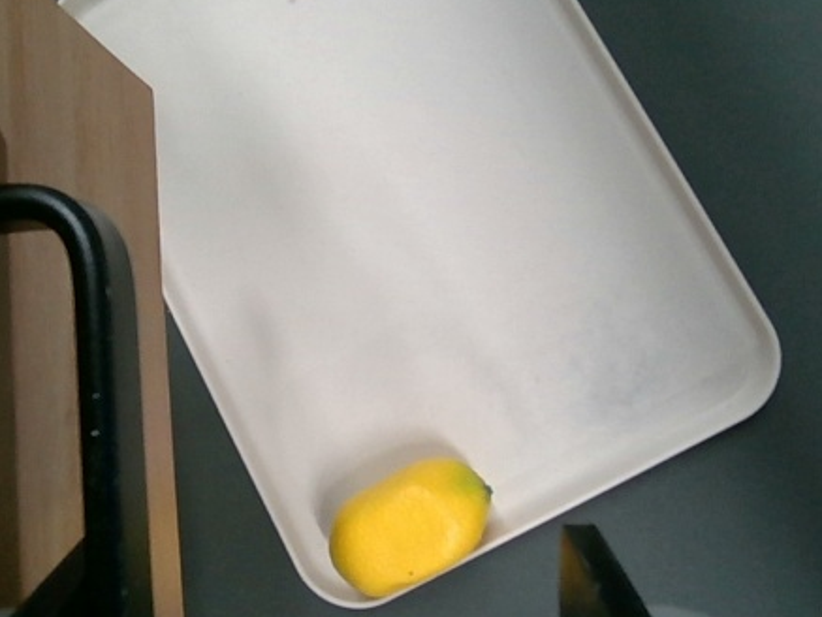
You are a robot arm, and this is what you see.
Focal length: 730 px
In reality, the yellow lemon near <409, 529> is 5.0 cm wide.
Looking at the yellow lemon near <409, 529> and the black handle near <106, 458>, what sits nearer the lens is the black handle.
